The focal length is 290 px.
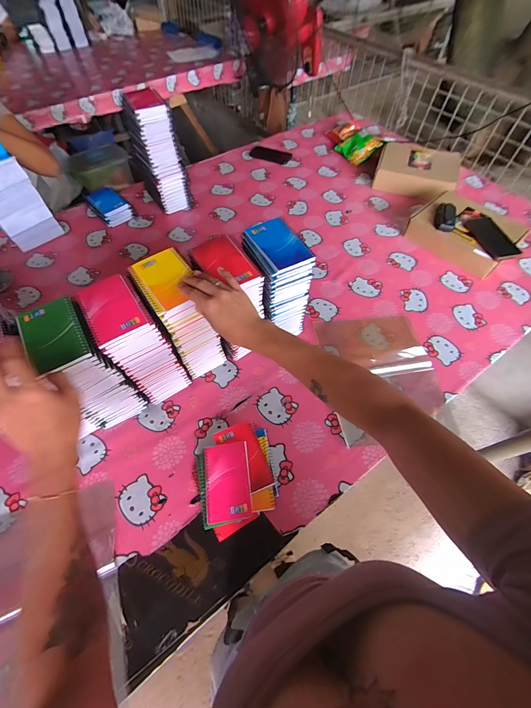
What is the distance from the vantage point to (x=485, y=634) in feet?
0.640

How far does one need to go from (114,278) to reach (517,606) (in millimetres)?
620

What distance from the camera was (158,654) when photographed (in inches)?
17.77

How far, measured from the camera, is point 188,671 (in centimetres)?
107.1

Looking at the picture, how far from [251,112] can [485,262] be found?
2.100 m

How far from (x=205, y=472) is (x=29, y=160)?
3.585 ft

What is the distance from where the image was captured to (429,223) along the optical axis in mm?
861

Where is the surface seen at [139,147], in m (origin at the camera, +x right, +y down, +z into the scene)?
(-0.379, -0.623, 0.884)

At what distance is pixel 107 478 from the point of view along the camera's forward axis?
57.4 centimetres

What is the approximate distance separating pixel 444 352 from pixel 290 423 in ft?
1.427

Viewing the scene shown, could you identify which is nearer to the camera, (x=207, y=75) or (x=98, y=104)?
(x=98, y=104)

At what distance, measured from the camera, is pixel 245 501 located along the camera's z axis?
0.521 metres

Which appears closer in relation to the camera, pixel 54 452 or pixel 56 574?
pixel 56 574

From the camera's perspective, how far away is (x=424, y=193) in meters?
1.025

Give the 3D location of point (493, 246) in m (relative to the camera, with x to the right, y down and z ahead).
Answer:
(0.775, -0.366, 0.995)

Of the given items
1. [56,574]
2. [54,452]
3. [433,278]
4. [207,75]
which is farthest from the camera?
[207,75]

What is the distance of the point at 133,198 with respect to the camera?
1.080 metres

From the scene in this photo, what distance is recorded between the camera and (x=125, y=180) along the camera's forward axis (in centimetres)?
205.6

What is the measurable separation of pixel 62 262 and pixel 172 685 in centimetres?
149.2

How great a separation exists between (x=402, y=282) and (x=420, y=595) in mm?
785

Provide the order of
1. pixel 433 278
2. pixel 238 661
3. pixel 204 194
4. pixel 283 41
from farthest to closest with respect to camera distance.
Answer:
pixel 283 41 > pixel 204 194 > pixel 433 278 > pixel 238 661

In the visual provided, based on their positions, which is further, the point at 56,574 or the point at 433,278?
the point at 433,278

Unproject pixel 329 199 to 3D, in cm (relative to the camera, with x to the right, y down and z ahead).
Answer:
(23.0, -55.3, 104.9)
